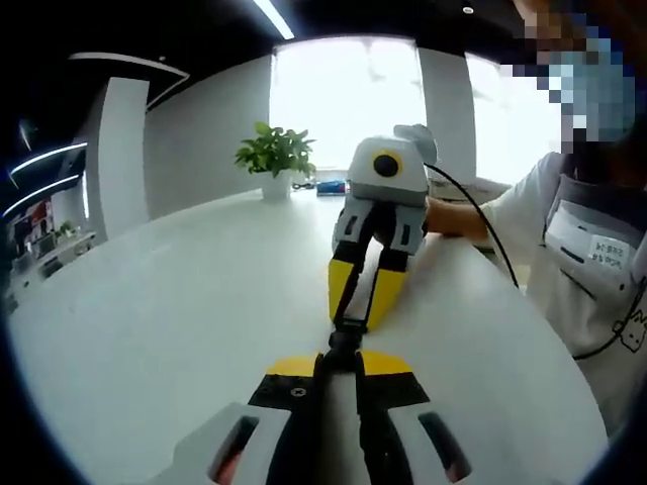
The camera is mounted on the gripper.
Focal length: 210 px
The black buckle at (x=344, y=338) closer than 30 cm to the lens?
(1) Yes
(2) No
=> 1
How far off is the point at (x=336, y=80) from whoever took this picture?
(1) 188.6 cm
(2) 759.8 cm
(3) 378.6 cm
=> 1
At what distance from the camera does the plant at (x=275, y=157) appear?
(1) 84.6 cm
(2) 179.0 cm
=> 1
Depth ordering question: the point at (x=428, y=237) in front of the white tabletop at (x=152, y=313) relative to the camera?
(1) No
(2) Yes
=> 1
